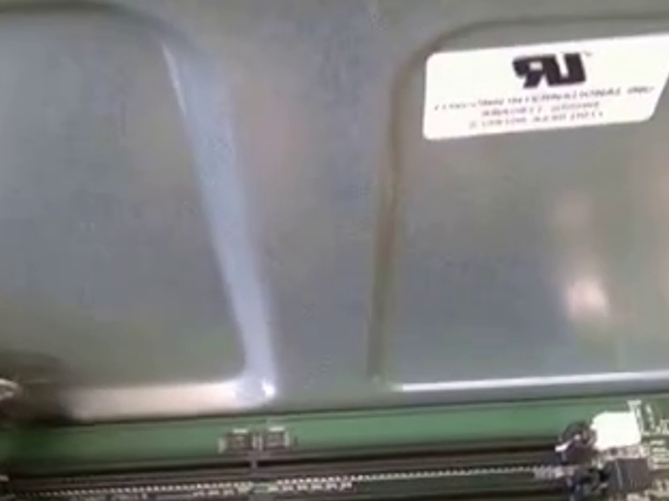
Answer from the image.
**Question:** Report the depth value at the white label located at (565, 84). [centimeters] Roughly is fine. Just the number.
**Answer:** 10

